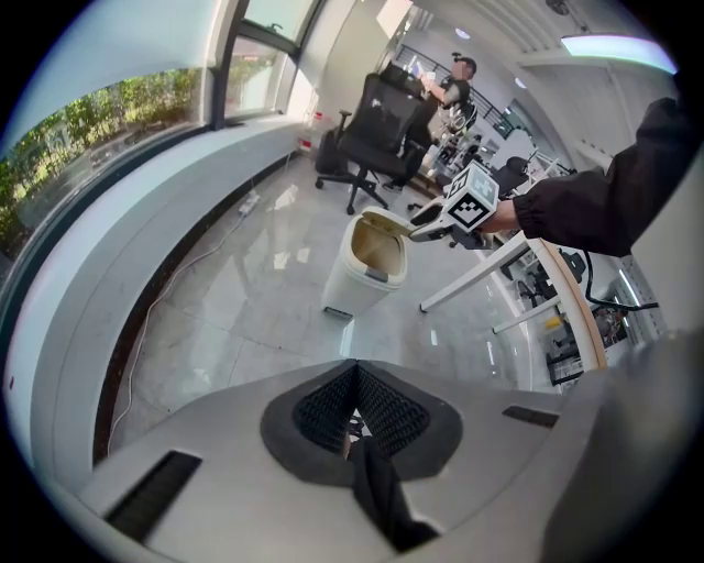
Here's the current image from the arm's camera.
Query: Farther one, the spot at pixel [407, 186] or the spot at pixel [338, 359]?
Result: The spot at pixel [407, 186].
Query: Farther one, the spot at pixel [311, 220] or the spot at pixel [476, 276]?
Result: The spot at pixel [311, 220].
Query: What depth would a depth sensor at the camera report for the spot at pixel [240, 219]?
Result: 80.8 centimeters.
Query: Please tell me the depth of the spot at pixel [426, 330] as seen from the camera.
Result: 92.3 centimeters.
